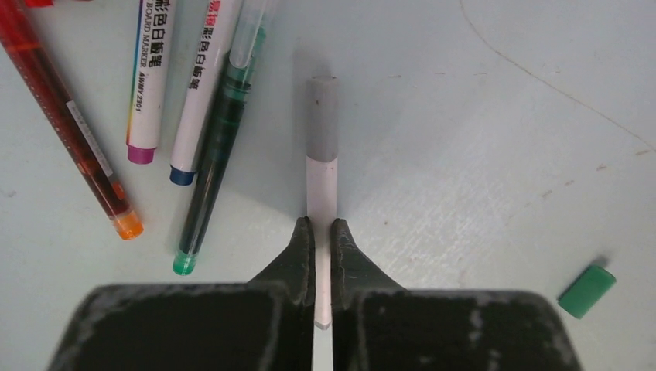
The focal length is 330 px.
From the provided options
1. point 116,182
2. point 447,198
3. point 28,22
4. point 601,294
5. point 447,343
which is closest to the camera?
point 447,343

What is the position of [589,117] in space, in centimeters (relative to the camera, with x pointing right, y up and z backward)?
(11.3, 3.0, -14.4)

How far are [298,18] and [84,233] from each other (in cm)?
13.1

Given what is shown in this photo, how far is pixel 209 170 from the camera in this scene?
130 millimetres

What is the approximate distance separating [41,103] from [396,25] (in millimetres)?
127

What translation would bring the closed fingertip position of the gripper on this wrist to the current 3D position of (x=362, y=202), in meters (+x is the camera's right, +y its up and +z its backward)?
(0.017, 0.010, -0.003)

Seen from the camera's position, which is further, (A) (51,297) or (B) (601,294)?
(B) (601,294)

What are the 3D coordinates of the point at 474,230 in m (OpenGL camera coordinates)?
(0.072, -0.022, -0.166)

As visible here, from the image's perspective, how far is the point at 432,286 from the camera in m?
0.181

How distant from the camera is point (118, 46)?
0.115 m

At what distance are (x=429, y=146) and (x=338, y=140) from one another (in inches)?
1.57

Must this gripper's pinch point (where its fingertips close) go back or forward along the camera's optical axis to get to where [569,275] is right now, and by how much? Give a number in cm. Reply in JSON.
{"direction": "forward", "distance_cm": 3.8}

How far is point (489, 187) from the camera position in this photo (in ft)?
0.510

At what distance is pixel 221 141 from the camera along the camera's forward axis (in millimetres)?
125

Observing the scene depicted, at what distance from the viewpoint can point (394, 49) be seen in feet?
0.408

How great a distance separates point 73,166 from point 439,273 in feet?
0.577

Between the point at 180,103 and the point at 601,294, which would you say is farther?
the point at 601,294

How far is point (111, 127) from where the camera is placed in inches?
4.99

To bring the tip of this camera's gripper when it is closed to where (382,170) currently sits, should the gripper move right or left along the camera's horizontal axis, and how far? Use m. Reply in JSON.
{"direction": "right", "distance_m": 0.025}

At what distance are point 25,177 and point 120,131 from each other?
4.6cm

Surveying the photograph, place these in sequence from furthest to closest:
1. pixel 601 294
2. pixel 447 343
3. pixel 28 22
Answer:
pixel 601 294, pixel 28 22, pixel 447 343

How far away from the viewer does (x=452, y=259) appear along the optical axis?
17.3 cm

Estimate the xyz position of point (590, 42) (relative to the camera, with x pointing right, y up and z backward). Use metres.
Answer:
(0.102, 0.057, -0.130)

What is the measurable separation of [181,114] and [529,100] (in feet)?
0.464

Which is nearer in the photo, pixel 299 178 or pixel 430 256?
pixel 299 178

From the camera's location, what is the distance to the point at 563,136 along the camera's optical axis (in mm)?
147

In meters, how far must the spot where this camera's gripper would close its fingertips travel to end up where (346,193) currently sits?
0.017
